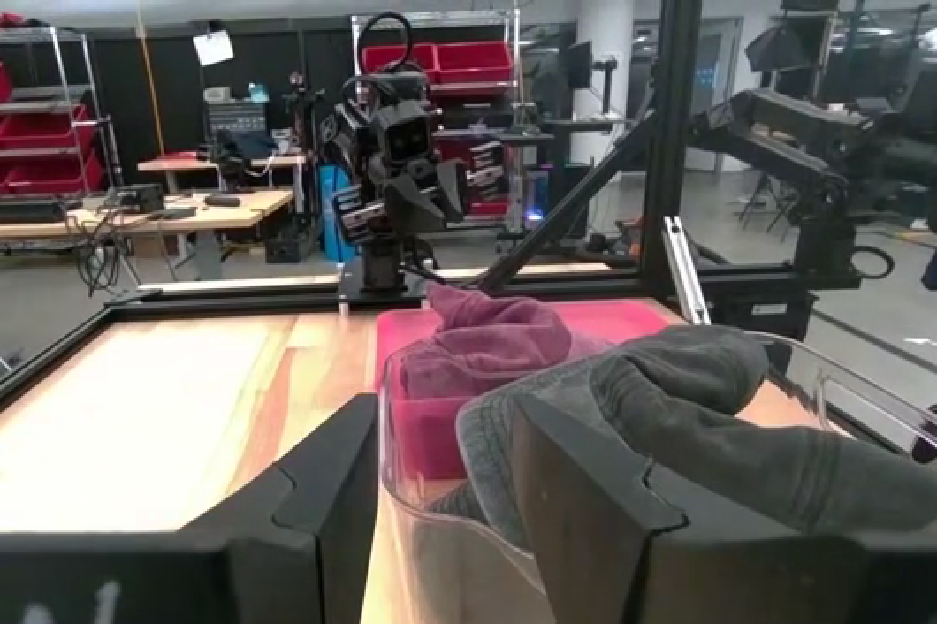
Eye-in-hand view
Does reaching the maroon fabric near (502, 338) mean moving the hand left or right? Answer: Right
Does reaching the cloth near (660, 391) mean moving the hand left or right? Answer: Right
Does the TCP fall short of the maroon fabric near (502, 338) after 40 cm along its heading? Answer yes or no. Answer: No
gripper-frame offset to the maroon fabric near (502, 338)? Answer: Right: 7 cm, down: 10 cm, forward: 29 cm
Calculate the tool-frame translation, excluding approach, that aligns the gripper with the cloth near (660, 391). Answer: Right: 12 cm, down: 7 cm
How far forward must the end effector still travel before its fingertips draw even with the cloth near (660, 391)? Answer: 15 cm
